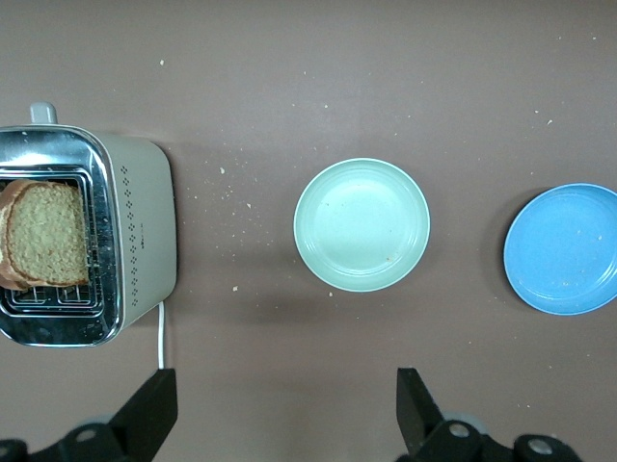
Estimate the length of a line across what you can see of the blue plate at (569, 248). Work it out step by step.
Physical size ≈ 19.4 cm
Edge pixels: (560, 186), (560, 315)
Size in pixels = 315 - 186 = 129 px
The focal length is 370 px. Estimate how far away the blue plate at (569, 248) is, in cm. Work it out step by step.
Depth = focal length * physical size / size in pixels = 370 * 19.4 / 129 = 55.6 cm
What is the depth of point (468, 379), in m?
0.60
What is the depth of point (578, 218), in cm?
55.0
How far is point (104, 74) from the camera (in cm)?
54.6
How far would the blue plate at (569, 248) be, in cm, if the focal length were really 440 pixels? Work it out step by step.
Depth = focal length * physical size / size in pixels = 440 * 19.4 / 129 = 66.2 cm
